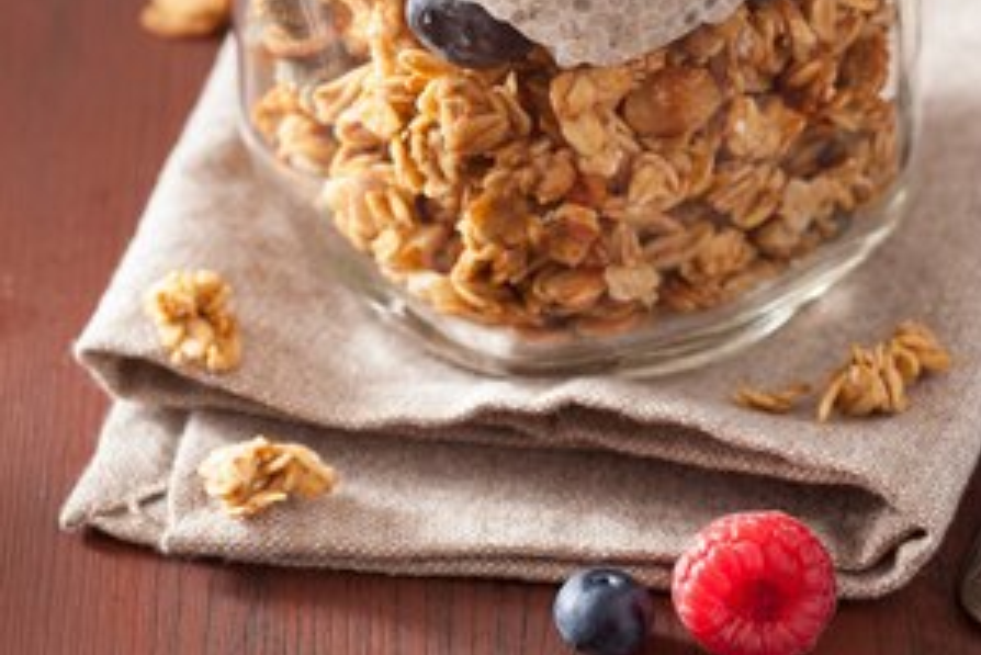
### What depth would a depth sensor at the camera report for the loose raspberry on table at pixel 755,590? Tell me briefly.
About 57.2 cm.

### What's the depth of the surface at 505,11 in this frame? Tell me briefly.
The camera is 57.9 cm from the surface at 505,11.

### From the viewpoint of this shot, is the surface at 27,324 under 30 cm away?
no

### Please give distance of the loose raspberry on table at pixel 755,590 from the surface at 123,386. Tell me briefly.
approx 8.7 cm

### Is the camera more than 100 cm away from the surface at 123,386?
no

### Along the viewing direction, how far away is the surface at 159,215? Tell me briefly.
That's 63.5 cm.

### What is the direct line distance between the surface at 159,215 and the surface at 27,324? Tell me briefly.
~2.2 cm

